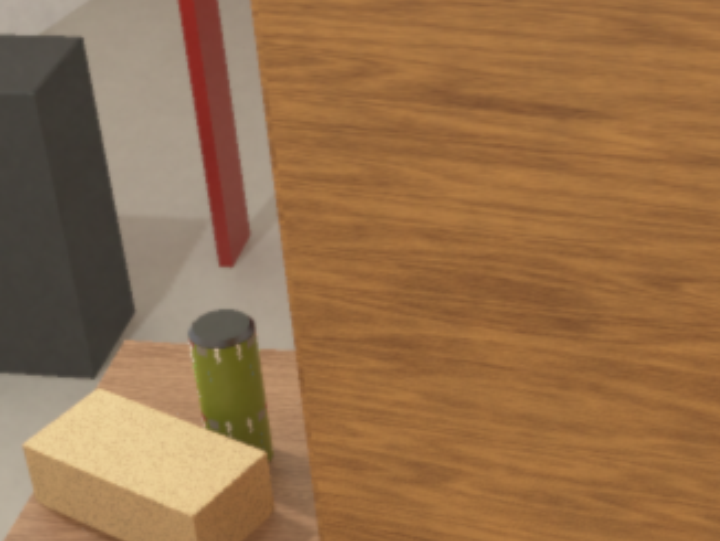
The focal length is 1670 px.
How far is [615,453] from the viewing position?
928 millimetres

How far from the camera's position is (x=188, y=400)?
57.24 inches

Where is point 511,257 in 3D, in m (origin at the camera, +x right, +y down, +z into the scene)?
(0.080, -0.007, 0.886)

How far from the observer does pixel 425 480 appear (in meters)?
0.991

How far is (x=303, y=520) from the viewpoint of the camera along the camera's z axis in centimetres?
130.2

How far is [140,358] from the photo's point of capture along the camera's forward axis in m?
1.517

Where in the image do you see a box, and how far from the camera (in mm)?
[151,480], 1265 mm

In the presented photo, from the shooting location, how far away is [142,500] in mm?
1254

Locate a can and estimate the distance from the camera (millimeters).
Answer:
(230, 378), 1301 millimeters

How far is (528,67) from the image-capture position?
2.704 feet

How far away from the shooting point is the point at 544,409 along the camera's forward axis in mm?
930
